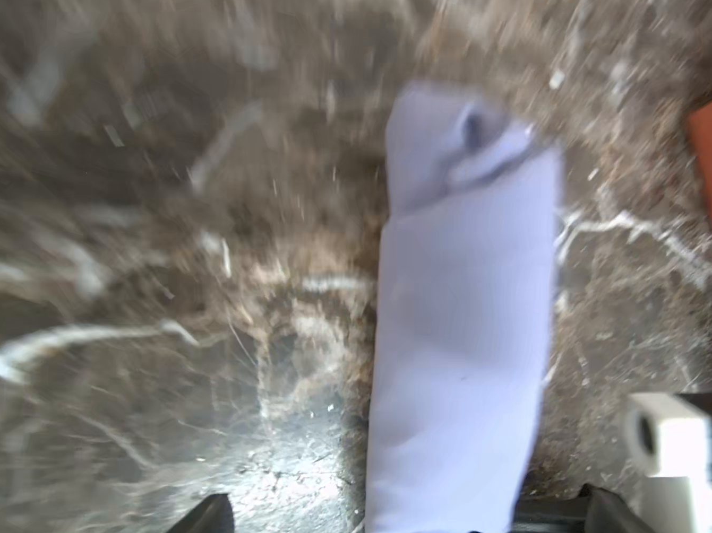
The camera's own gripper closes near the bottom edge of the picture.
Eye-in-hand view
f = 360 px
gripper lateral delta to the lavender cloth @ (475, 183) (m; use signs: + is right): 0.023
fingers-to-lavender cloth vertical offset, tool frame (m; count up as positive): 0.069
